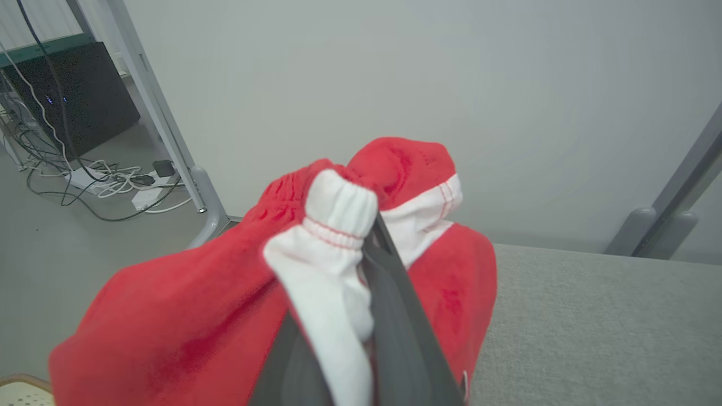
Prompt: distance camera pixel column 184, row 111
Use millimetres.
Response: In camera coordinates, pixel column 184, row 111 has a depth of 596 millimeters.

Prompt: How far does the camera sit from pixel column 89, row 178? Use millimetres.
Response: The distance between the lens and pixel column 89, row 178 is 1102 millimeters.

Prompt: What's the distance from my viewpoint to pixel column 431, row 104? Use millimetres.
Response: From the viewpoint of this photo, pixel column 431, row 104 is 457 millimeters away.

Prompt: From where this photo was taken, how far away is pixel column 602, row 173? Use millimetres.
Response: Measured from the camera, pixel column 602, row 173 is 452 millimeters away.

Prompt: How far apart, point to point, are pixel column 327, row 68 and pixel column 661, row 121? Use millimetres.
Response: The Euclidean distance from pixel column 327, row 68 to pixel column 661, row 121 measures 521 millimeters.

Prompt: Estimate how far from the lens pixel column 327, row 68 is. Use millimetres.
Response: In this image, the depth of pixel column 327, row 68 is roughly 463 millimeters.

